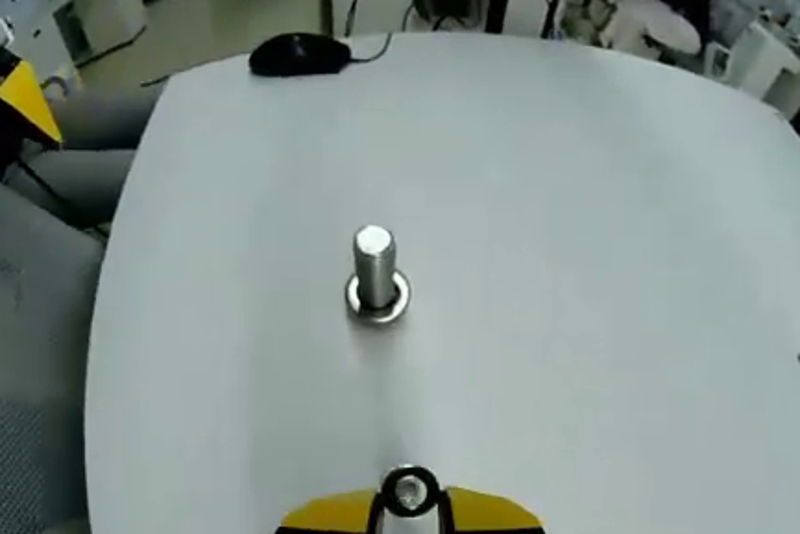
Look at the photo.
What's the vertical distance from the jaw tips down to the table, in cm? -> I'd estimate 7 cm.
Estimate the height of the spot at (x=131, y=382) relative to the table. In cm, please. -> Its height is 0 cm.
